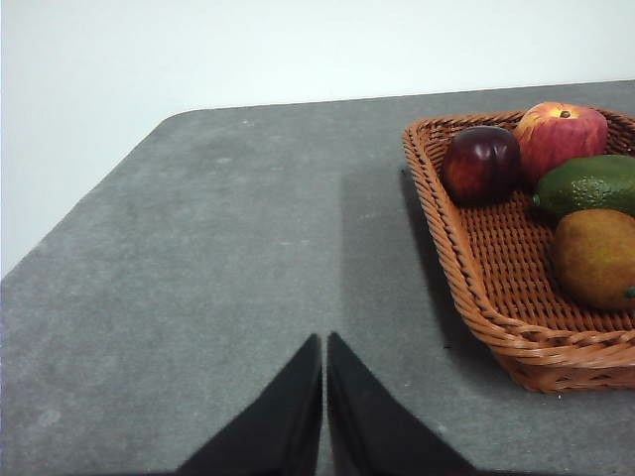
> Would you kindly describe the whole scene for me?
A grey tabletop stands against a pale wall, and much of its surface is empty. On the right, a brown woven basket holds fruit-like items in dark red, red and yellow, green, and brownish-orange. Dark gripper tips reach in from the bottom of the view.
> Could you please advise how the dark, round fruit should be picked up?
Grip it gently around its sides and lift it straight up so that it doesn't bruise.
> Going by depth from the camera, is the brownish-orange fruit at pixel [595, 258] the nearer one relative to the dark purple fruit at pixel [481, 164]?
yes
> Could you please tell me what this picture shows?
The picture shows a brown woven basket holding several fruit-like items on a grey surface, with the dark tips of a gripper in the foreground.
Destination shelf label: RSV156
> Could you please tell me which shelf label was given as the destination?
Shelf label RSV156
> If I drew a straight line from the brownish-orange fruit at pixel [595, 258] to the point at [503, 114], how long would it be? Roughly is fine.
About 21 centimetres.
